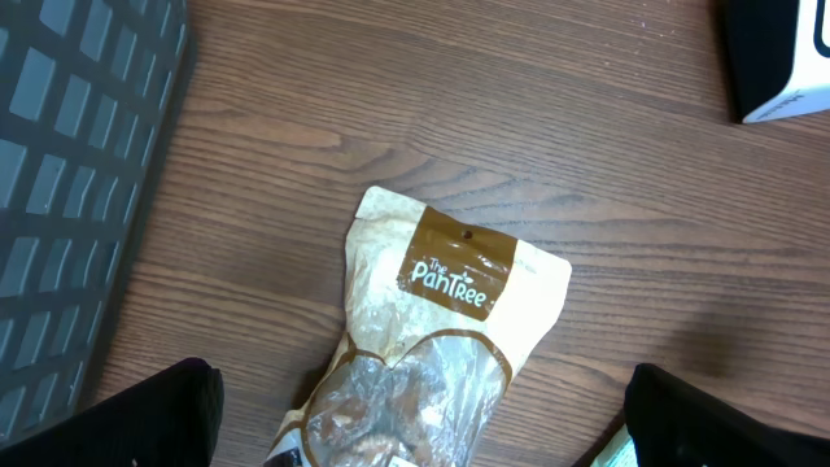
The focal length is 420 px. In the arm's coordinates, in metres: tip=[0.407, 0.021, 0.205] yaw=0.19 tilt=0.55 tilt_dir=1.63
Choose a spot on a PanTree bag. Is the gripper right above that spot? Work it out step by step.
PanTree bag: pixel (457, 287)
Where the gripper would land: (392, 312)
Gap right in the image ≈ 0.042 m
Gap up in the image ≈ 0.016 m
Image right, in the arm's axes = (cos(yaw), sin(yaw)) = (cos(0.19), sin(0.19)) = (0.982, 0.189)
Image up, in the arm's axes = (-sin(yaw), cos(yaw)) = (-0.189, 0.982)
Move = gap right × image right + gap up × image up = 0.042 × (0.982, 0.189) + 0.016 × (-0.189, 0.982) = (0.038, 0.024) m
Target = tip + move = (0.407, 0.021) + (0.038, 0.024) = (0.445, 0.045) m
Distance to move = √(0.038² + 0.024²) = 0.045 m
Lined up (within 0.02 m)? 0.045 ≥ 0.02, so no
